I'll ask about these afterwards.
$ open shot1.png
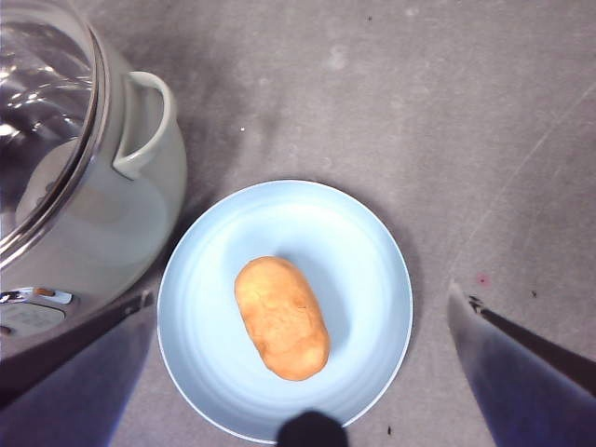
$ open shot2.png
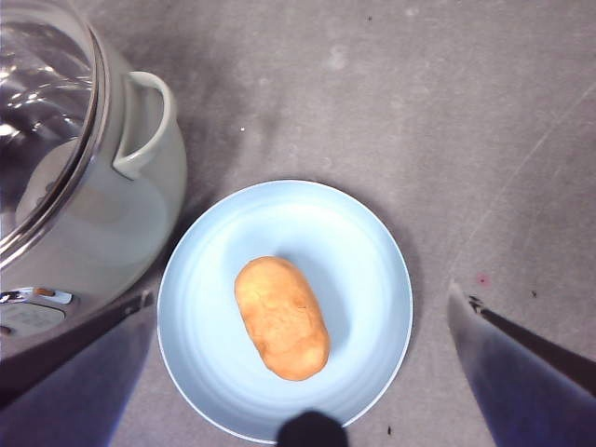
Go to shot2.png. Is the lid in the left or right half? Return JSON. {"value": "left"}
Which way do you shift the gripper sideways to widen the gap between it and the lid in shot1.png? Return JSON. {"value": "right"}
